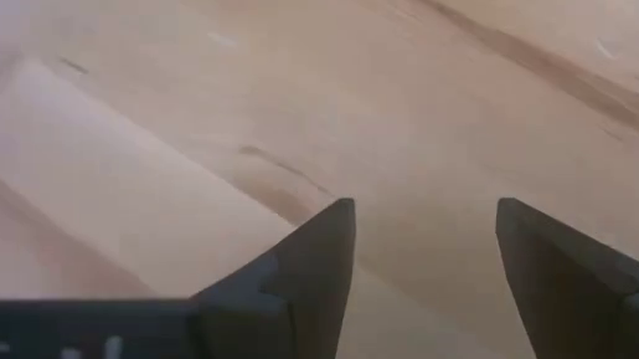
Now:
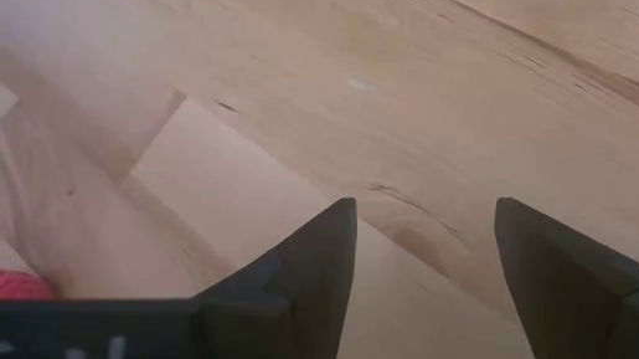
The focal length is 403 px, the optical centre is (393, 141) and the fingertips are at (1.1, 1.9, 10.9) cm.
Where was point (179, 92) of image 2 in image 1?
[15, 51]
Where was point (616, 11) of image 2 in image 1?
out of view
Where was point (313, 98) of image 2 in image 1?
[174, 56]
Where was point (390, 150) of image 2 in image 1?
[261, 111]
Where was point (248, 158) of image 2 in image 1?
[102, 125]
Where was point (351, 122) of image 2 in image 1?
[218, 81]
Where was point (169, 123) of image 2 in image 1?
[7, 87]
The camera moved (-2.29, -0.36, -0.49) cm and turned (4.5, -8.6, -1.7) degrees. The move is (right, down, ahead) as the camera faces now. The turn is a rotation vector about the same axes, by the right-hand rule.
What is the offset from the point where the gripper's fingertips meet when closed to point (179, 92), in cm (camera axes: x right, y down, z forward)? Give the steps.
Match in image 1: (15, 51)
Lens distortion: small
Corrected for the turn = (15, 51) rotated by (-4.5, 8.6, 1.7) degrees = (121, 83)
Parallax in x = 121 - 179 = -58 px
Pixels from centre = 121 - 393 = -272 px
Depth = (focal length · move right - pixels from centre · move ahead) / parallax = (403 · (-2.29) - (-272) · (-0.49)) / (-58) = (-922.87 - 133.28) / (-58) = -1056.15 / (-58) = 18.2 cm
Right of the camera = (x - centre x) · depth / focal length = (179 - 393) · 18.2 / 403 = -9.7 cm
Down from the camera = (y - centre y) · depth / focal length = (92 - 141) · 18.2 / 403 = -2.2 cm
Offset = (right, down, depth) - fingertips = (-9.7, -2.2, 18.2) - (1.1, 1.9, 10.9) = (-10.8, -4.1, 7.3) cm
Is that point where the fingertips would close? no
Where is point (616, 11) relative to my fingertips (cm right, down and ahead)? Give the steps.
Match in image 1: out of view, so can't triangulate
Depth by eye ≈ 15.0 cm
Right of the camera = (x - centre x) · depth / focal length = (616 - 393) · 15.0 / 403 = 8.3 cm
Down from the camera = (y - centre y) · depth / focal length = (11 - 141) · 15.0 / 403 = -4.8 cm
Offset = (right, down, depth) - fingertips = (8.3, -4.8, 15.0) - (1.1, 1.9, 10.9) = (7.2, -6.7, 4.1) cm
Is that point where the fingertips would close? no
